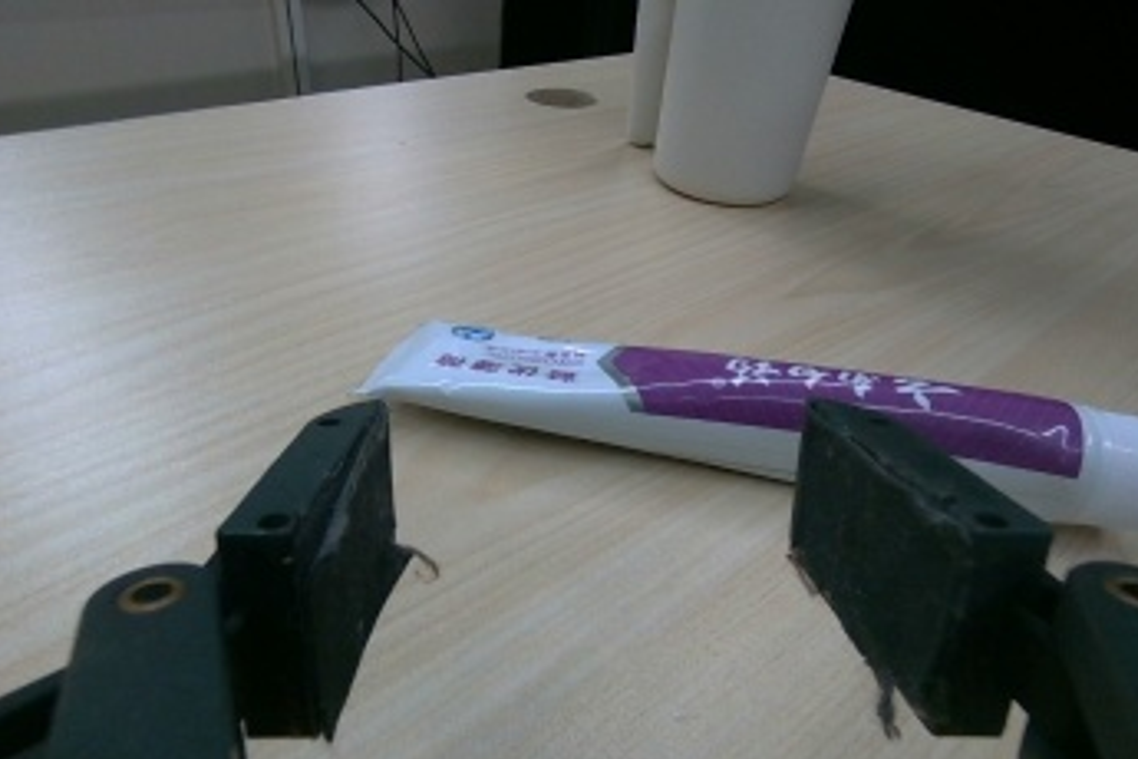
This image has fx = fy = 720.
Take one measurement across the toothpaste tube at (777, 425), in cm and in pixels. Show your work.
Real size ≈ 2.9 cm
Endpoints: (770, 478), (787, 363)
Size in pixels = √((787 − 770)² + (478 − 363)²) = 116 px
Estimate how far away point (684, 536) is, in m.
0.17
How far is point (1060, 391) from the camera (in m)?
0.23
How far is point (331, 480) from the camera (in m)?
0.08
